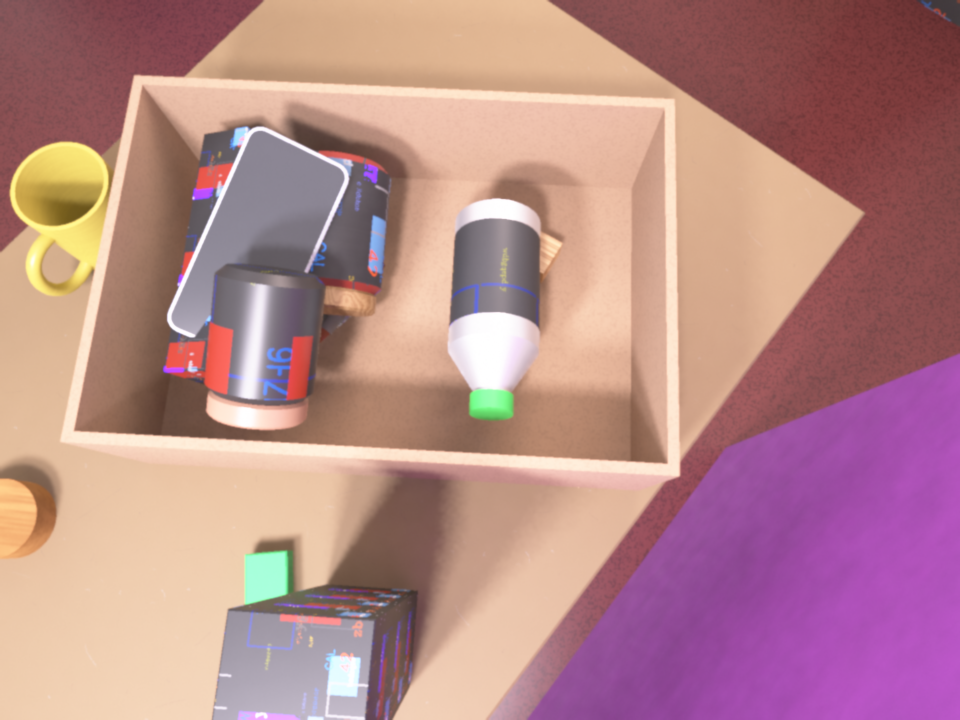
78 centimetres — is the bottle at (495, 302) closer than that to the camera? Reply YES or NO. YES
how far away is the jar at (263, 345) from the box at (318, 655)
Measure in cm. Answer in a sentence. The jar at (263, 345) lies at a distance from the box at (318, 655) of about 18.1 centimetres.
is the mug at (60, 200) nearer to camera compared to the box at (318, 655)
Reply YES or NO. NO
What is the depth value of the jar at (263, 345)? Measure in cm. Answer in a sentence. The estimated depth of the jar at (263, 345) from the camera is 42.2 centimetres.
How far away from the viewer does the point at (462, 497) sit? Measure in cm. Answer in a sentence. Measured from the camera, the point at (462, 497) is 54.9 centimetres away.
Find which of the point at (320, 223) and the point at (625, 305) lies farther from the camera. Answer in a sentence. Given the point at (320, 223) and the point at (625, 305), the farther one from the lens is the point at (625, 305).
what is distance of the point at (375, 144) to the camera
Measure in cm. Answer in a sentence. The point at (375, 144) lies at roughly 56.4 centimetres from the camera.
